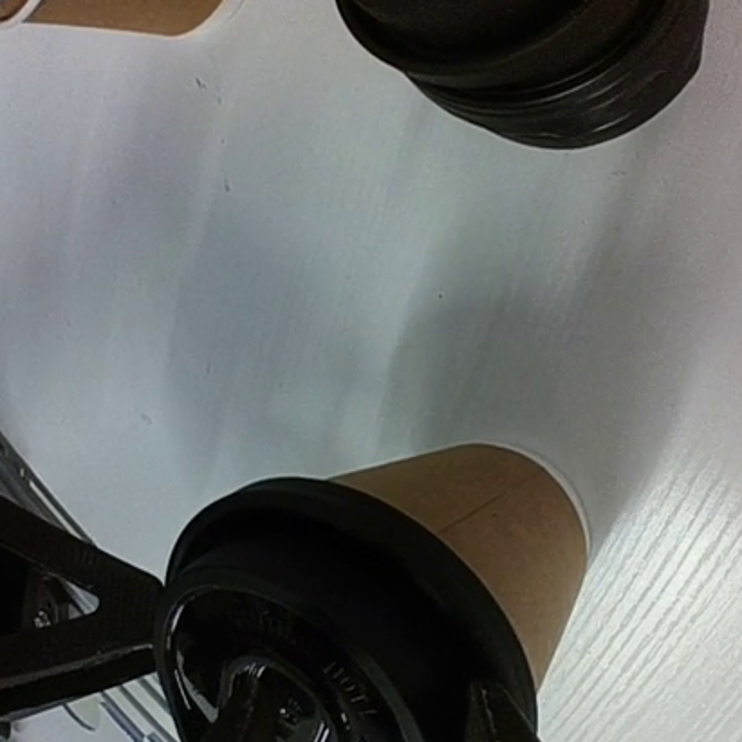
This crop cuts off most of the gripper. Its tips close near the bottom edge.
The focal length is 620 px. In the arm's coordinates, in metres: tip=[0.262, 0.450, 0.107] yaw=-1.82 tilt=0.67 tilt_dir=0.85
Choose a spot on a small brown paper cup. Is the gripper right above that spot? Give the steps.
Small brown paper cup: pixel (540, 529)
Spot straight below the gripper: (369, 716)
Offset right in the picture: about 0.001 m
Offset up in the picture: about 0.008 m
Picture right, in the arm's axes = (cos(yaw), sin(yaw)) = (cos(-1.82), sin(-1.82)) = (-0.247, -0.969)
Picture up, in the arm's axes = (-sin(yaw), cos(yaw)) = (0.969, -0.247)
Move = offset right * picture right + offset up * picture up = 0.001 * (-0.247, -0.969) + 0.008 * (0.969, -0.247) = (0.008, -0.003) m
Goal = tip + move = (0.262, 0.450) + (0.008, -0.003) = (0.270, 0.447) m
Length of the move = sqrt(0.008^2 + (-0.003)^2) = 0.009 m
Lined up (within 0.02 m)? 0.009 < 0.02, so yes
